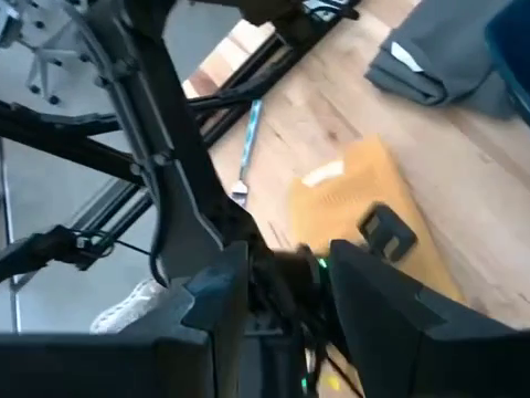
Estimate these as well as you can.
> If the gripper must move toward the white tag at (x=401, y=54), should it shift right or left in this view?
Right.
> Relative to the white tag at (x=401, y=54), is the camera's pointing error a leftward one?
Yes.
